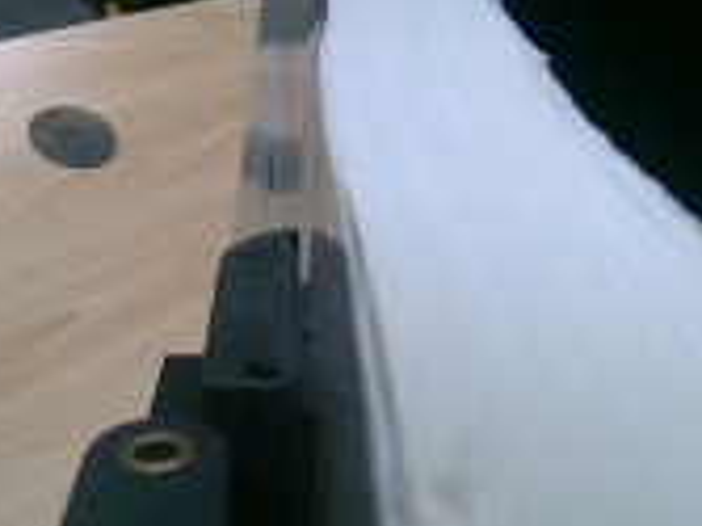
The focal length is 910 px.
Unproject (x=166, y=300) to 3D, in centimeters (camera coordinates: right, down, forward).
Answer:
(-9.3, 1.9, 44.9)

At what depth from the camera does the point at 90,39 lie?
55.6cm

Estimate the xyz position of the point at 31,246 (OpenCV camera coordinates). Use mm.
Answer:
(-158, -8, 438)

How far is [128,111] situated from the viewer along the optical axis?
52.7 centimetres

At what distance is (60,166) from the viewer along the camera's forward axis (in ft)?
1.571

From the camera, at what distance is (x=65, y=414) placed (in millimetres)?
388

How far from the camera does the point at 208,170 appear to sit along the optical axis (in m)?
0.522

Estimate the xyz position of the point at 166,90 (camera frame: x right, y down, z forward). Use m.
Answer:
(-0.115, -0.106, 0.554)

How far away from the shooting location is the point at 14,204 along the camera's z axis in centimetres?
44.9

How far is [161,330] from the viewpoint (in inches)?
17.19

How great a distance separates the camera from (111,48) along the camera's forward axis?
559mm

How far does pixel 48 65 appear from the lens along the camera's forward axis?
52.6cm
